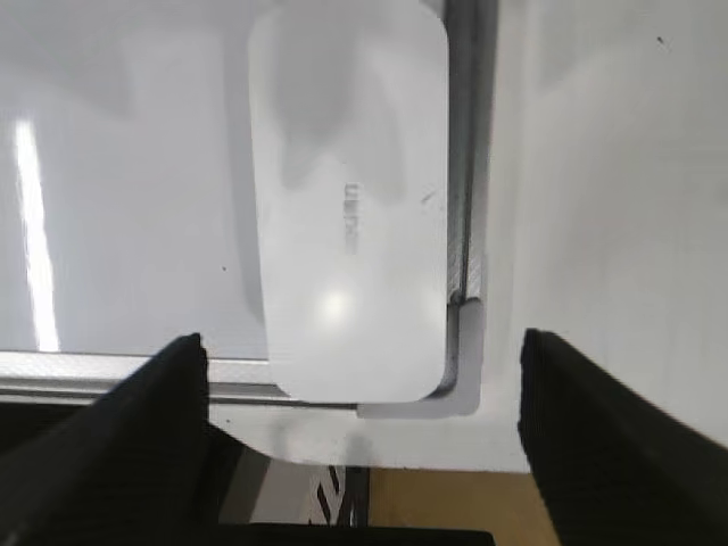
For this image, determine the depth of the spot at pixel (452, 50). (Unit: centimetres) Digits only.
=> 19.6
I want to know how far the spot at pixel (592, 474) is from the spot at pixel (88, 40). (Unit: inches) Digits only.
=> 8.2
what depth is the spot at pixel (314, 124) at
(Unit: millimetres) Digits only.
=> 174
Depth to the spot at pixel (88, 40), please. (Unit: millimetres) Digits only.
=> 202
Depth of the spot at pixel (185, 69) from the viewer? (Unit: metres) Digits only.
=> 0.203
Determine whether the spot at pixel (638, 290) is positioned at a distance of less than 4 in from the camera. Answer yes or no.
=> no
